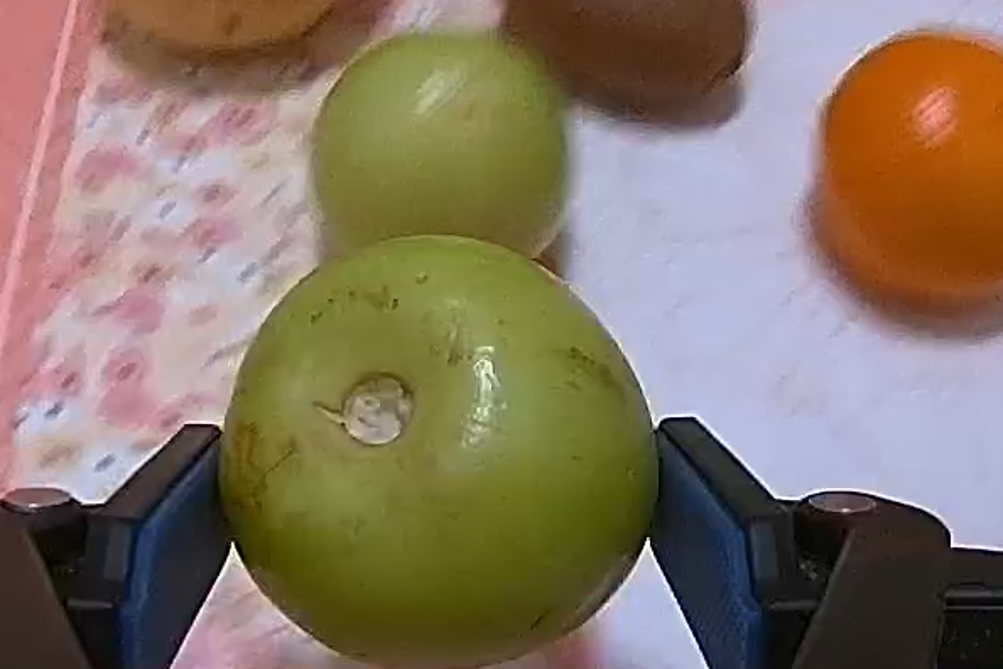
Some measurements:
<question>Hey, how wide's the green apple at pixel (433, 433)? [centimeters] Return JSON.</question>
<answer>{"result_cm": 4.7}</answer>
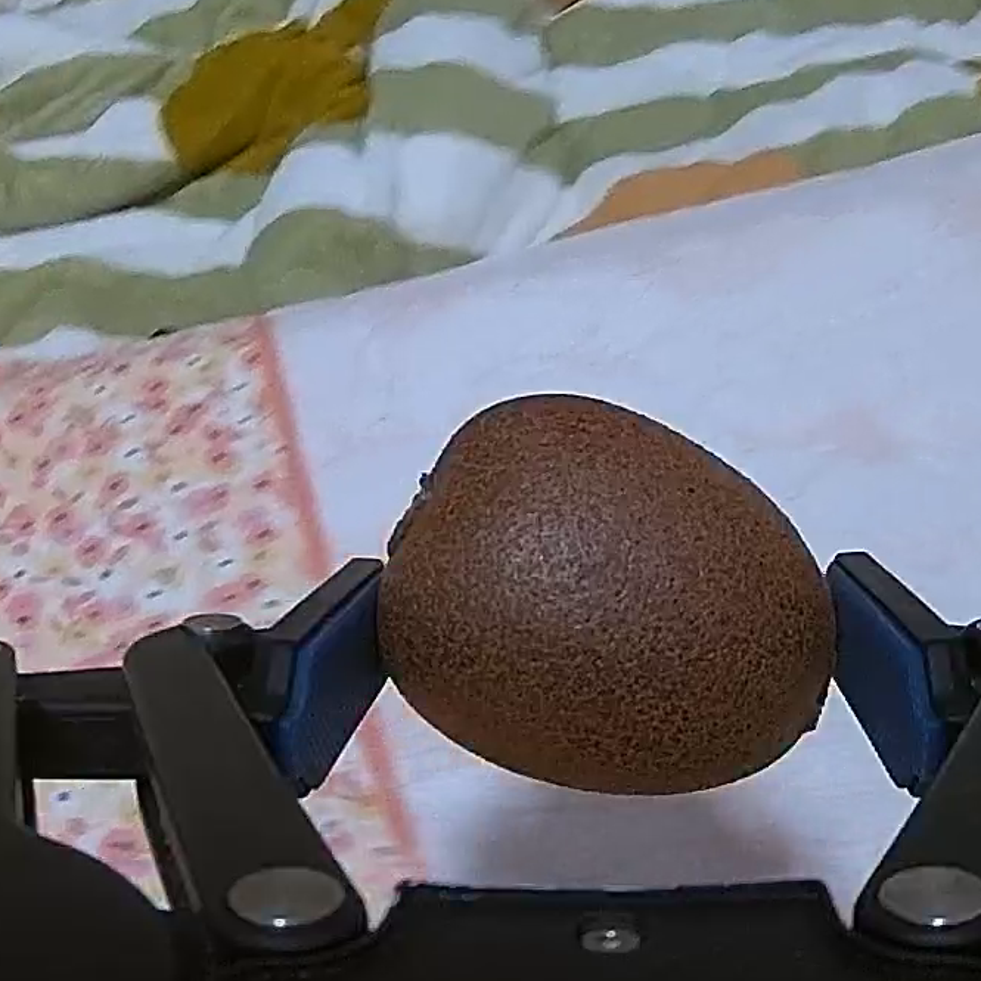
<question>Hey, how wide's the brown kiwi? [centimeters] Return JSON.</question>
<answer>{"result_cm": 6.0}</answer>
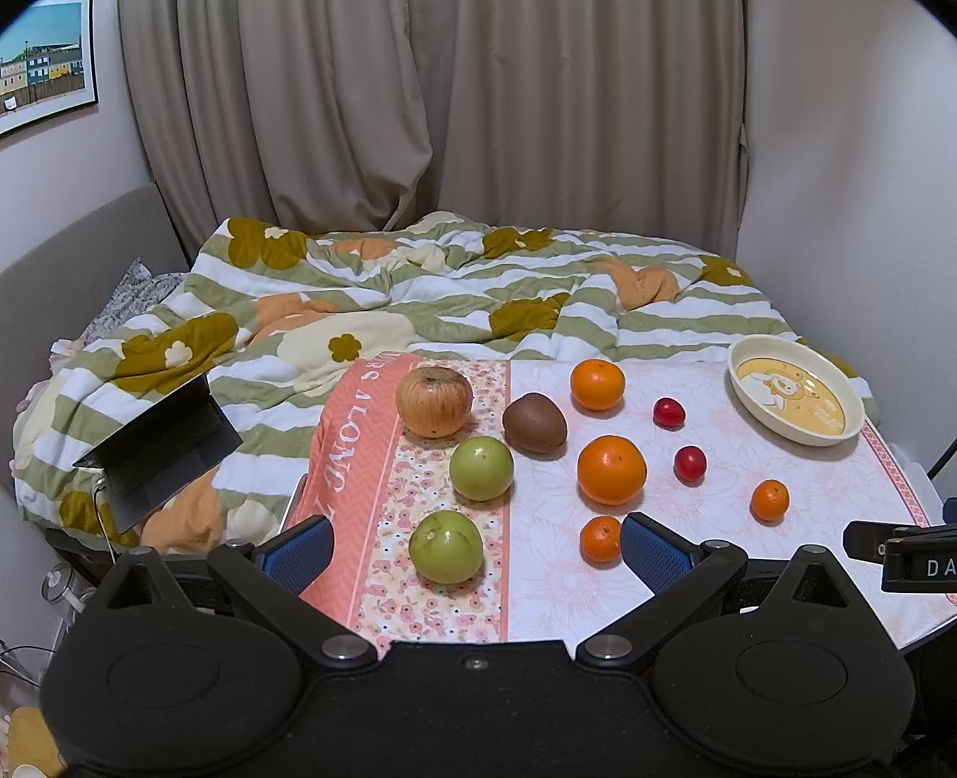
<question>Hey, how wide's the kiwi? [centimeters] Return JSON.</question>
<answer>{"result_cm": 5.8}</answer>
